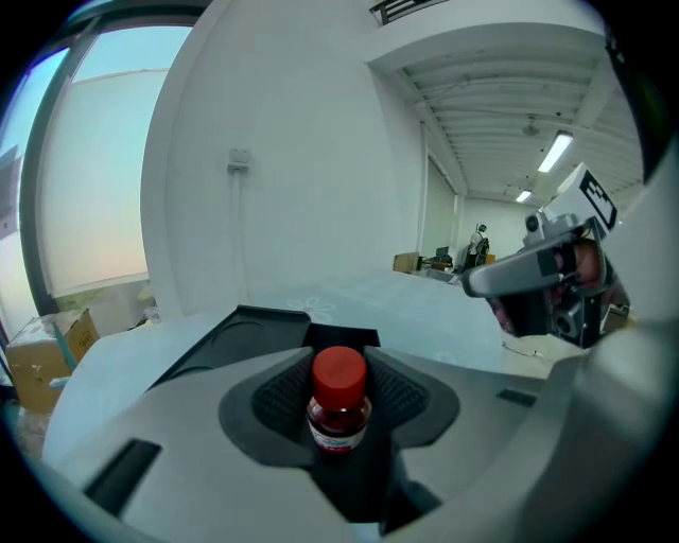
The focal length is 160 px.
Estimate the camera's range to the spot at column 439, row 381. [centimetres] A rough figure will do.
5 centimetres.
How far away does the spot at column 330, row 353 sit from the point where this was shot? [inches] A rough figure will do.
4 inches.
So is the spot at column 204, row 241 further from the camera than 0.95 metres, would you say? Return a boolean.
False
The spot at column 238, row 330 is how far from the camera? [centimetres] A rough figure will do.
21 centimetres.
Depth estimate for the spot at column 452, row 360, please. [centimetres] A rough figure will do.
24 centimetres.
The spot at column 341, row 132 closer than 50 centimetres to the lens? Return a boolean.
False
